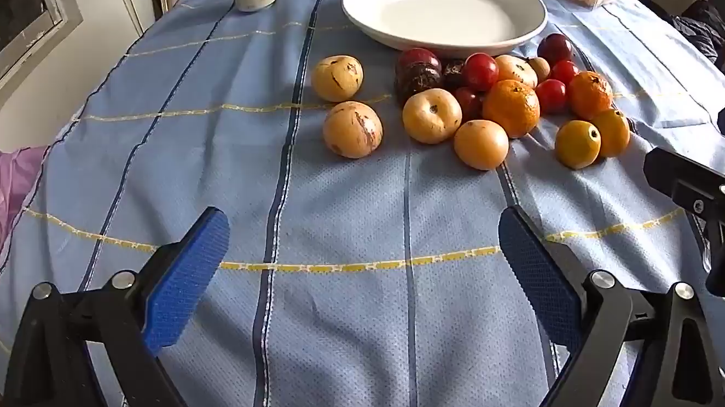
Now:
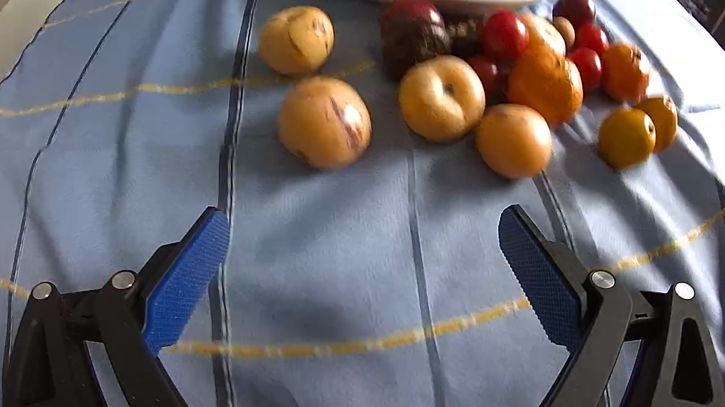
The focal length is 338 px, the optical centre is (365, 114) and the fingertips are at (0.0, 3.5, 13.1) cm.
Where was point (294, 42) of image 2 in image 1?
[335, 79]
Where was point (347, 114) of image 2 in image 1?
[366, 123]
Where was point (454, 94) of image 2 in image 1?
[438, 112]
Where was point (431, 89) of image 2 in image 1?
[422, 109]
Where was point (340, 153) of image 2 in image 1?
[360, 148]
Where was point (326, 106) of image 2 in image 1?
[353, 119]
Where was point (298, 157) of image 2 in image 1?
[334, 151]
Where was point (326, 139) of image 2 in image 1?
[352, 139]
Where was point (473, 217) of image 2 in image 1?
[448, 194]
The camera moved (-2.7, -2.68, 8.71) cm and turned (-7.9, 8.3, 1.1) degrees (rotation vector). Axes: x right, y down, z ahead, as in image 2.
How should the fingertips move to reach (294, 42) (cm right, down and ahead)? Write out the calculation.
Match in image 1: (335, 79)
Lens distortion: too large to triangulate
Estimated depth ≈ 18.3 cm
Right of the camera ≈ -4.0 cm
Down from the camera ≈ -4.0 cm
Offset = (right, down, depth) - fingertips = (-4.0, -4.0, 18.3) - (0.0, 3.5, 13.1) = (-4.0, -7.5, 5.2) cm
Between the fingers? no
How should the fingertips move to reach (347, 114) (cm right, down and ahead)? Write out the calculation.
Match in image 1: (366, 123)
Lens distortion: small
Corrected for the turn = (366, 123) rotated by (7.9, -8.3, -1.1) degrees = (316, 76)
Disparity in y = 76 - 114 = -38 px
Pixels from centre = 76 - 114 = -38 px
Depth = (focal length × move down - pixels from centre × move ahead) / disparity = (338 × (-2.68) - (-38) × 8.71) / (-38) = (-905.84 - (-330.98)) / (-38) = -574.86 / (-38) = 15.1 cm
Right of the camera = (x - centre x) × depth / focal length = (347 - 365) × 15.1 / 338 = -0.8 cm
Down from the camera = (y - centre y) × depth / focal length = (114 - 114) × 15.1 / 338 = 0.0 cm
Offset = (right, down, depth) - fingertips = (-0.8, 0.0, 15.1) - (0.0, 3.5, 13.1) = (-0.8, -3.5, 2.0) cm
Between the fingers? no
